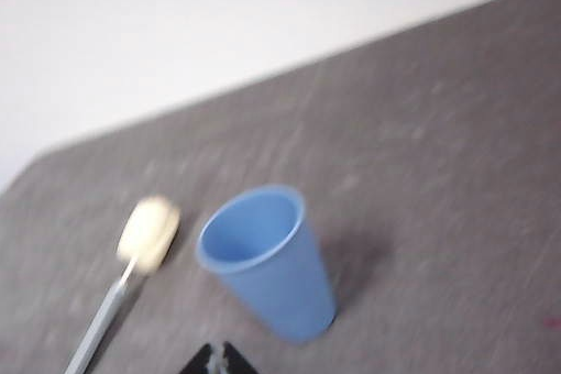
Q: Would a person facing the camera see the cup at pixel 270,262 to the left of the brush at pixel 113,295?
[A] yes
[B] no
A: [A]
Q: Pushing the brush at pixel 113,295 away from the cup at pixel 270,262: right or left, camera view?
[A] left
[B] right
A: [A]
Q: Towing the cup at pixel 270,262 and the brush at pixel 113,295 away from the lens together, is the cup at pixel 270,262 the trailing one?
[A] no
[B] yes
A: [B]
